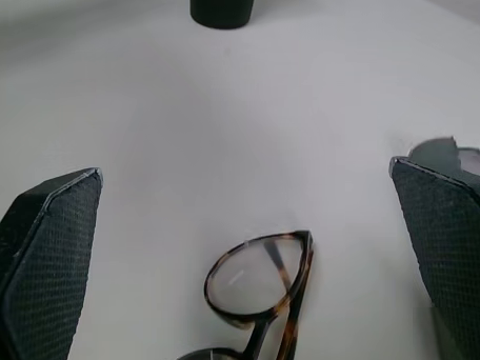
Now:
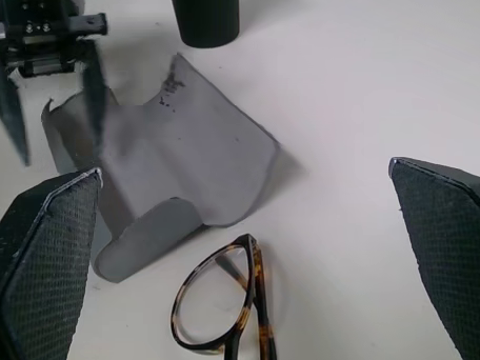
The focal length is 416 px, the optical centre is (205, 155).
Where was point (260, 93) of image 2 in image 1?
[267, 84]
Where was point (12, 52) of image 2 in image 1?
moved
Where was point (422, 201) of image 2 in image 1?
on the gripper
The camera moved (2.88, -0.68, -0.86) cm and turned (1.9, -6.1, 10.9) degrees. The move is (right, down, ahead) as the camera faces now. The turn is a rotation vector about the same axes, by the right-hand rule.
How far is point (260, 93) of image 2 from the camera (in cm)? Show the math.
In image 1: (267, 84)
Lens distortion: small
With the camera's turn undone = (267, 84) rotated by (-1.9, 6.1, -10.9) degrees = (299, 82)
Parallax in x = 299 − 260 = 39 px
Pixels from centre = 299 − 205 = 94 px
Depth = (focal length × move right − pixels from centre × move ahead) / parallax = (416 × 2.88 − 94 × (-0.86)) / 39 = (1198.08 − (-80.84)) / 39 = 1278.92 / 39 = 32.8 cm
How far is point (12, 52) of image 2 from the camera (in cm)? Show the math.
In image 1: it moved, so can't triangulate
Depth by eye ≈ 27.7 cm
